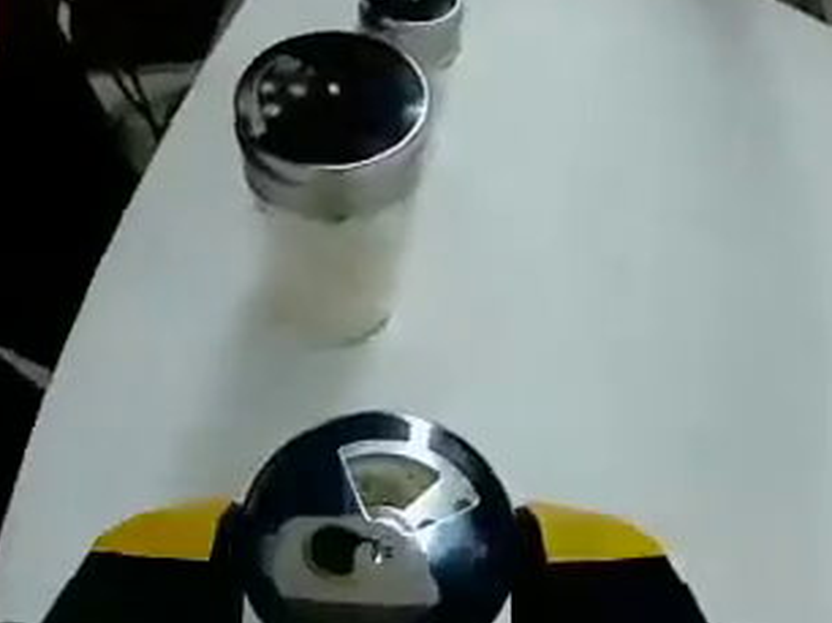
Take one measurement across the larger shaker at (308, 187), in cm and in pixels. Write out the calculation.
Actual size ≈ 4.3 cm
Edges: (251, 187), (411, 187)
Apparent size = 411 − 251 = 160 px
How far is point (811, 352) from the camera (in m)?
0.252
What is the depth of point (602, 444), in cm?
22.7
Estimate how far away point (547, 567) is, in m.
0.081
